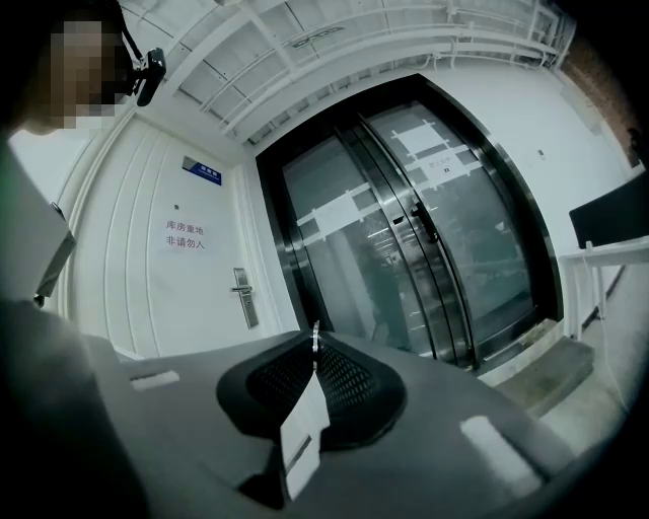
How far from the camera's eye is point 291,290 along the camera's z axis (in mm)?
1040

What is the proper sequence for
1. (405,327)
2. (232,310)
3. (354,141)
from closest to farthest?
1. (232,310)
2. (405,327)
3. (354,141)

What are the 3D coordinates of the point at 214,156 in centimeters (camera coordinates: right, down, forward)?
(-77.3, -70.6, 83.6)

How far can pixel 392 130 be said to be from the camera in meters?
0.945

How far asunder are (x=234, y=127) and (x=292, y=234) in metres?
1.128

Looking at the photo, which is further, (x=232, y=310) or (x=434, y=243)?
(x=434, y=243)

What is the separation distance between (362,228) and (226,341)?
3.266 ft

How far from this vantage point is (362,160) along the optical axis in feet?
3.333

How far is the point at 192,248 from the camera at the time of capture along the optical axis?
0.568 meters

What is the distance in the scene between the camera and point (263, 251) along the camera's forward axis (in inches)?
38.61

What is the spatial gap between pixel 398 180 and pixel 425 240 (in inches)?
17.31

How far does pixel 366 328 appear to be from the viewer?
93.7 centimetres

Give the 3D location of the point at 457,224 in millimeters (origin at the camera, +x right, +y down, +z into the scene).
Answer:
(835, -194, 756)

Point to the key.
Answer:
[315, 336]

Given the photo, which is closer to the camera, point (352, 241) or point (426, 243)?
point (426, 243)

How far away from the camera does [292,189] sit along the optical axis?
1258 mm

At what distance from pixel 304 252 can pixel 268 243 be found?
0.279 m

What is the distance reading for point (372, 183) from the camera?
957 mm
